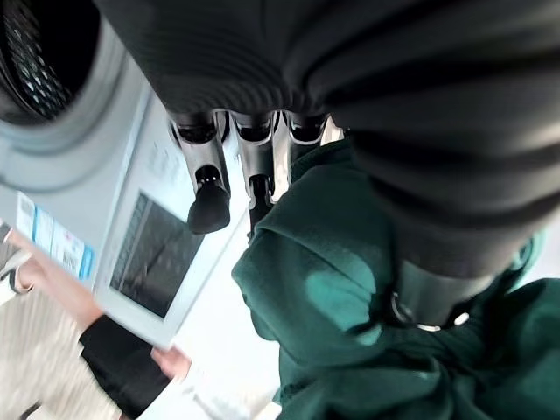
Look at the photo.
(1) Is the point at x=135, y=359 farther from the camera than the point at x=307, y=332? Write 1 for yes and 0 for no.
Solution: 1
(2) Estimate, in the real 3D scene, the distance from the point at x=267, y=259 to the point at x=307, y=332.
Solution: 29 mm
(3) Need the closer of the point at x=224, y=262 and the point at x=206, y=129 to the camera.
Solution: the point at x=206, y=129
